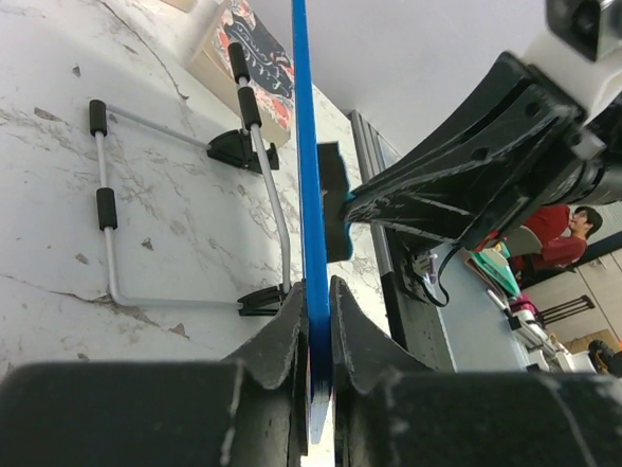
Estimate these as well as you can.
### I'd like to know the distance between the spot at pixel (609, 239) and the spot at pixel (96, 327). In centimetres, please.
around 421.7 cm

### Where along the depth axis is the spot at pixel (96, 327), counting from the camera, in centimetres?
around 22.5 cm

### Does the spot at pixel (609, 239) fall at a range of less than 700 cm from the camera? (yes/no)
yes

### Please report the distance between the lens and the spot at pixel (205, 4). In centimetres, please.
around 52.2 cm

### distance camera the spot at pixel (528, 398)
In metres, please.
around 0.032 m

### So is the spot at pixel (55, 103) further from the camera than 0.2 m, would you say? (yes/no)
yes

